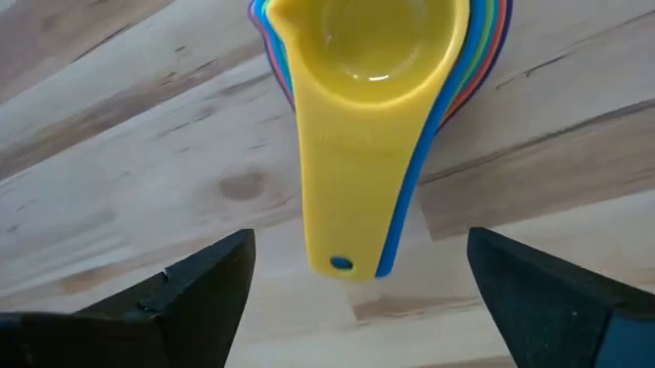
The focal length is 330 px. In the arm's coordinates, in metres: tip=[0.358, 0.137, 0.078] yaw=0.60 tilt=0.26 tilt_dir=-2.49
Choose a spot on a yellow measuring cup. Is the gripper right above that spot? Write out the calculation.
Yellow measuring cup: pixel (374, 47)
Where the gripper would land: (372, 219)
Error right in the picture ≈ -0.002 m
Error up in the picture ≈ 0.059 m
Picture right, in the arm's axes = (cos(yaw), sin(yaw)) = (cos(0.60), sin(0.60)) = (0.825, 0.565)
Picture up, in the arm's axes = (-sin(yaw), cos(yaw)) = (-0.565, 0.825)
Move = error right × picture right + error up × picture up = -0.002 × (0.825, 0.565) + 0.059 × (-0.565, 0.825) = (-0.035, 0.048) m
Target = tip + move = (0.358, 0.137) + (-0.035, 0.048) = (0.323, 0.185) m
Distance to move = √((-0.035)² + 0.048²) = 0.059 m
Lined up (within 0.02 m)? 0.059 ≥ 0.02, so no
